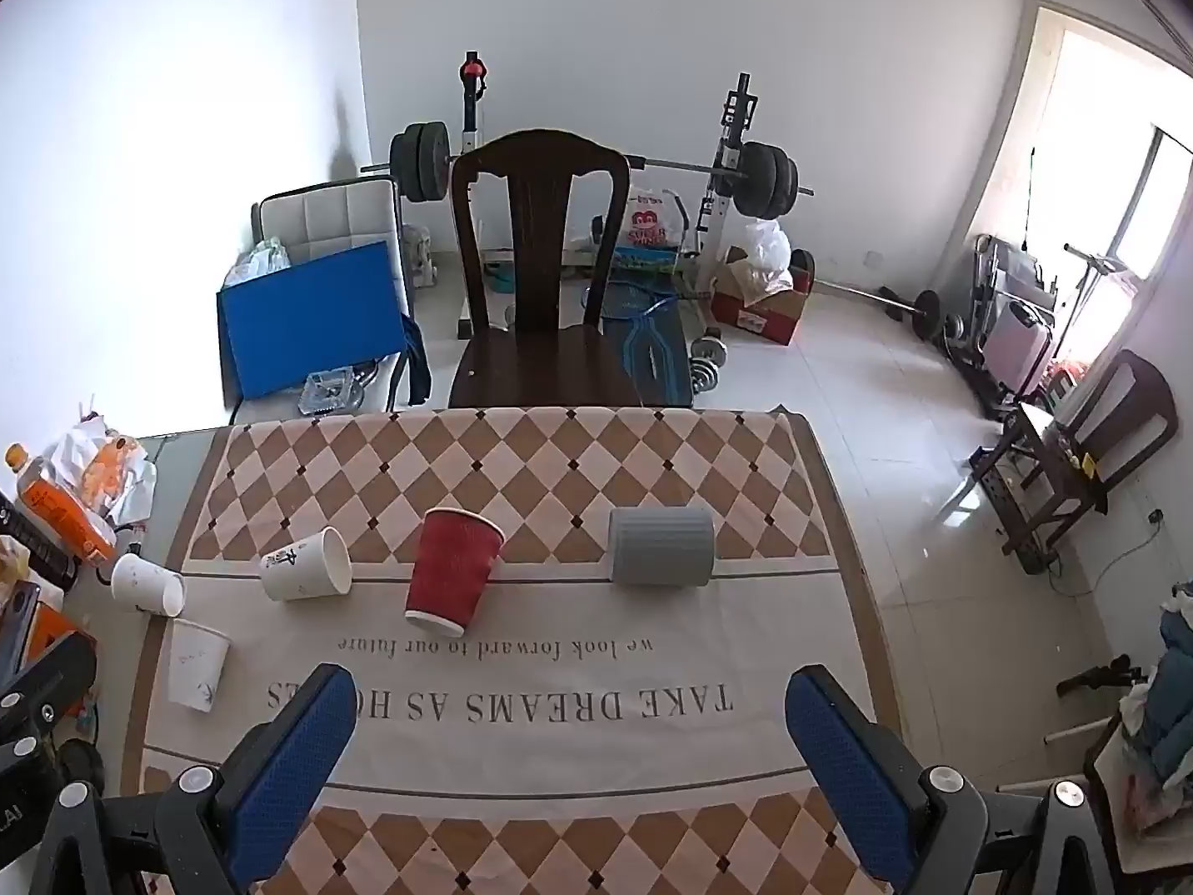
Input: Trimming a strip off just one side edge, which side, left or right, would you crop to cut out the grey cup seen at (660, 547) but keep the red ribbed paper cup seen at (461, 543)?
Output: right
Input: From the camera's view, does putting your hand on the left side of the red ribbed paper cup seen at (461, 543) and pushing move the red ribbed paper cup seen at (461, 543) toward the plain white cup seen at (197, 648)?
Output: no
